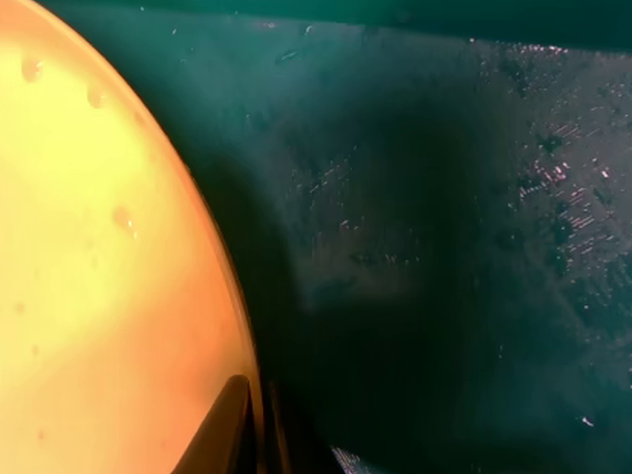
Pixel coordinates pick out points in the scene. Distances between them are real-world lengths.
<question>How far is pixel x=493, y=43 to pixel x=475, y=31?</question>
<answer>0.4 centimeters</answer>
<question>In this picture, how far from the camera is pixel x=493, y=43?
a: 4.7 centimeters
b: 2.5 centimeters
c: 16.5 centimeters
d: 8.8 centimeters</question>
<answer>d: 8.8 centimeters</answer>
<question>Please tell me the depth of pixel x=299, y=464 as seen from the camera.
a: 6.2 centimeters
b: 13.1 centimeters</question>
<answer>a: 6.2 centimeters</answer>
